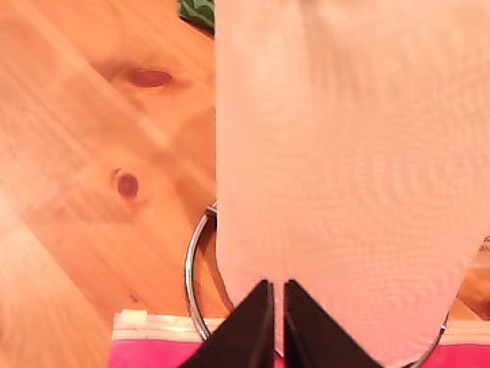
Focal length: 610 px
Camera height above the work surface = 11 inches
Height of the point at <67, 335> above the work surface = 0 inches
